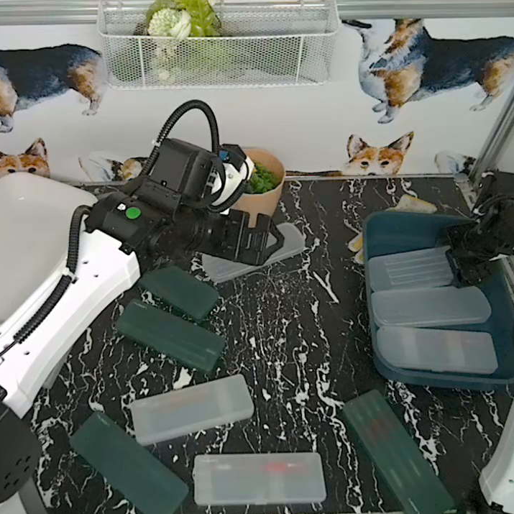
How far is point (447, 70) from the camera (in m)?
1.08
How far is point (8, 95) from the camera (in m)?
1.10
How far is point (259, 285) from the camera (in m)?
1.06
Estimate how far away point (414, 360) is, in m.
0.93
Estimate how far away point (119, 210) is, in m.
0.56
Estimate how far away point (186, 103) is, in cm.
61.4
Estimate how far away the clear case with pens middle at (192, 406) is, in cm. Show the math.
Opposite edges: (133, 422), (251, 391)
Physical span ~ 20.0 cm
Apparent span = sqrt((251 - 133)**2 + (422 - 391)**2) = 122 px
Focal length ~ 540 px
Depth = focal length * physical span / apparent span = 540 * 20.0 / 122 = 88.5 cm
